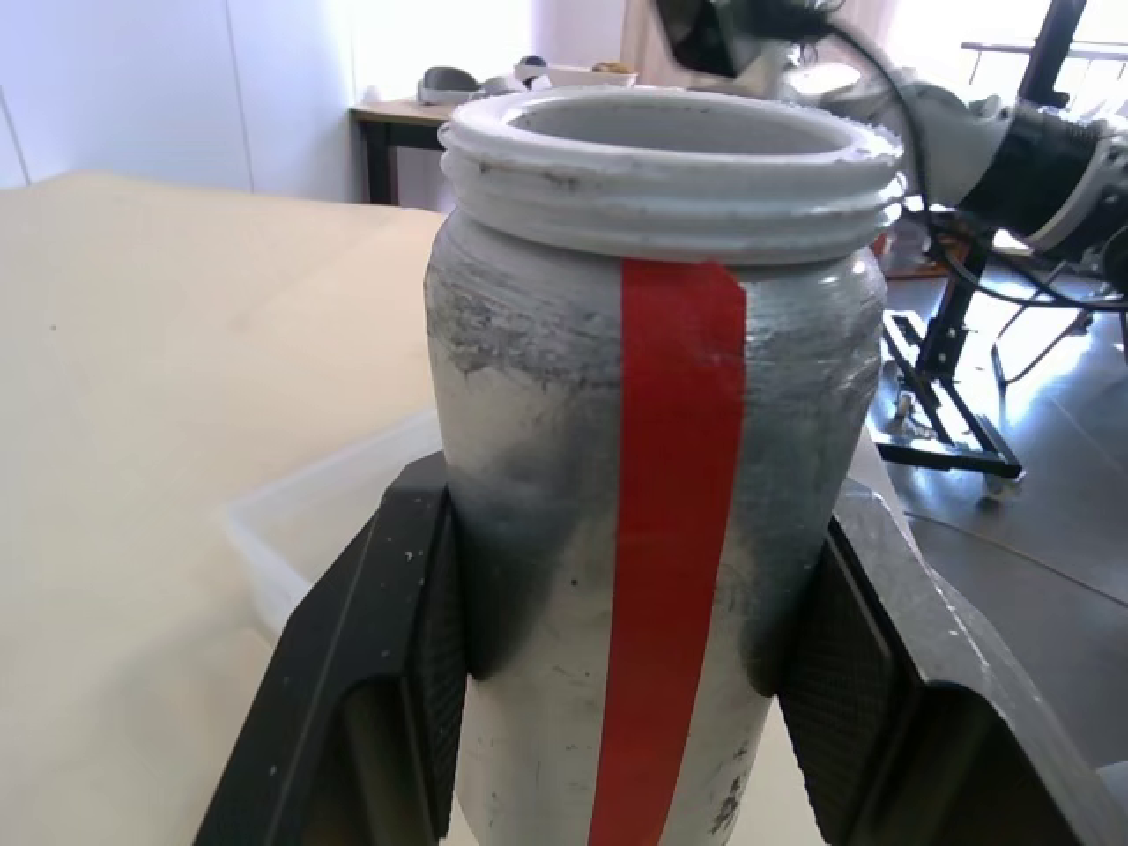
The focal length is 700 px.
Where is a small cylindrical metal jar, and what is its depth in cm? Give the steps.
Pixel: (621, 695)
Edge pixels: (447, 453), (834, 495)
Size in the image = sqrt((834 - 447)^2 + (495 - 453)^2) = 389 px
True size ≈ 3.8 cm
Depth = focal length * true size / size in the image = 700 * 3.8 / 389 = 6.8 cm
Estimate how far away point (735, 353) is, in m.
0.057
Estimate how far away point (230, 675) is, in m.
0.215
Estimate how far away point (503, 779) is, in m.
0.086
